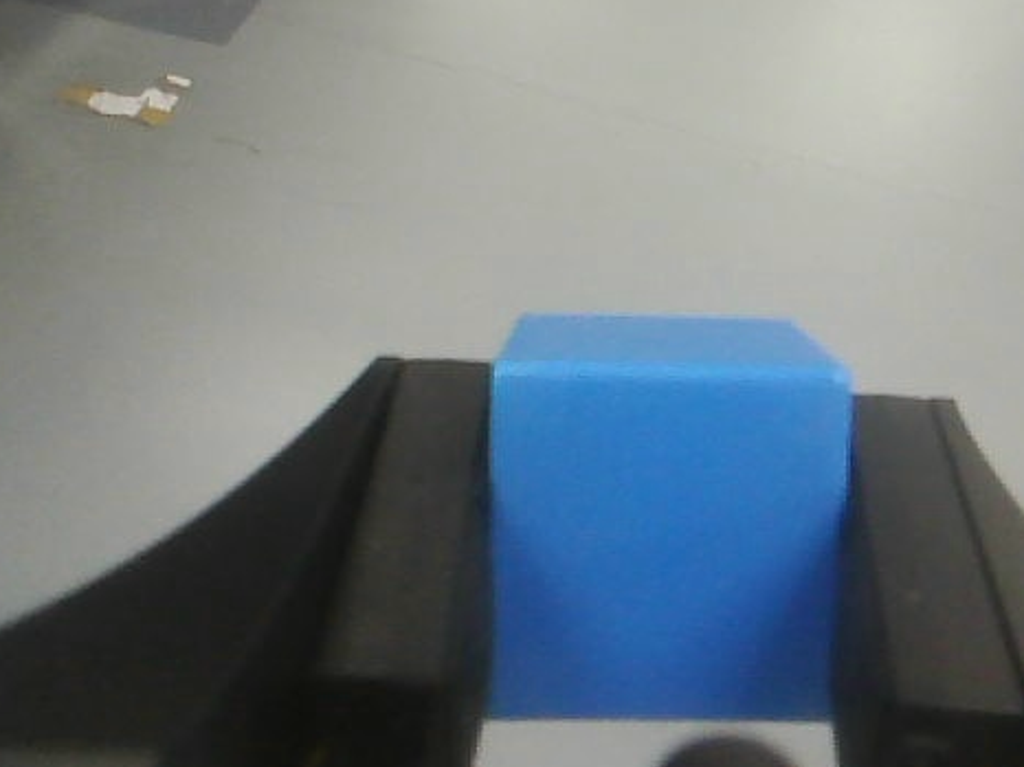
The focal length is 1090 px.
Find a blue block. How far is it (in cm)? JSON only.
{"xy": [669, 548], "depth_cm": 10.6}
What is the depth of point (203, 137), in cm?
141.1
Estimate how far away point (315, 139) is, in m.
1.430
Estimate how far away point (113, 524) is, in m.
1.002
